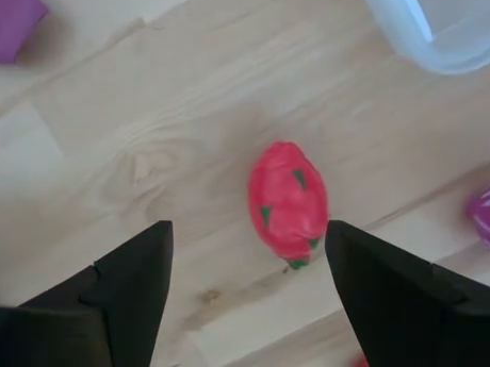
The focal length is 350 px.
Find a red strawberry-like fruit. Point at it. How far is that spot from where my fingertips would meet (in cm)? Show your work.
Where the fingertips would meet: pixel (253, 239), depth: about 11.0 cm
Red strawberry-like fruit: pixel (288, 193), depth: about 18.9 cm
Ahead = object depth - fingertip depth = 18.9 - 11.0 = 7.9 cm
Right of the fingertips: about 2.7 cm
Down from the fingertips: about -1.1 cm
Distance = sqrt(ahead^2 + right^2 + down^2) = sqrt(7.9^2 + 2.7^2 + (-1.1)^2) = 8.4 cm
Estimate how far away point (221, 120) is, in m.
0.23
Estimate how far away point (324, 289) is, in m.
0.24
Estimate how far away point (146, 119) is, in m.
0.23
